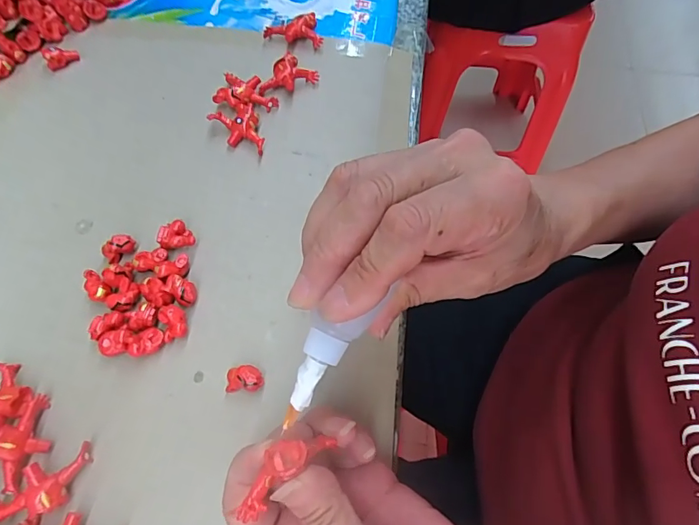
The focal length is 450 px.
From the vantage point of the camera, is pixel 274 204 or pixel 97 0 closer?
pixel 274 204

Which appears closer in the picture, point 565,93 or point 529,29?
point 529,29

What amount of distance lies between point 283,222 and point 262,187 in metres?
0.034

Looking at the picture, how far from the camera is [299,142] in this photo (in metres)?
0.341

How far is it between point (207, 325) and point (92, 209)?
119 millimetres

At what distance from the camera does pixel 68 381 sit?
26.0 cm

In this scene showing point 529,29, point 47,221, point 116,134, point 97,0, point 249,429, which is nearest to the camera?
point 249,429

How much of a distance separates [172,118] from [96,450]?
23.7 cm

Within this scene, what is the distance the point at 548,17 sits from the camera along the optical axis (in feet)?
2.607

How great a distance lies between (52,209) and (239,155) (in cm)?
13.2

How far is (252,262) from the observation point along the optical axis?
0.977ft

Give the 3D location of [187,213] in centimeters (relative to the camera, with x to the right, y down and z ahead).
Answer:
(-11.0, -3.3, 30.9)

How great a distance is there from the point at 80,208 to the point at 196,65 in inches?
5.95

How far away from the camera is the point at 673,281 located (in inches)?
8.53

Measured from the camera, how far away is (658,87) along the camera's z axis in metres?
1.474

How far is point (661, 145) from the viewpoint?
312 mm

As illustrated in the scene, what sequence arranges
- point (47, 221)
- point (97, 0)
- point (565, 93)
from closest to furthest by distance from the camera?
1. point (47, 221)
2. point (97, 0)
3. point (565, 93)

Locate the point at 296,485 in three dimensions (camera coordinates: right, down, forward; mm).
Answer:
(-21, 88, 180)

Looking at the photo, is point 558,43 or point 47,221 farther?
point 558,43

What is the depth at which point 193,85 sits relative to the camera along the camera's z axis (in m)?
0.360

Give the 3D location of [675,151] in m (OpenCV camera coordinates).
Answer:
(0.221, -0.075, 0.307)

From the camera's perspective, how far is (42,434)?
24.7cm

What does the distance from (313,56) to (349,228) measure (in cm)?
27.2
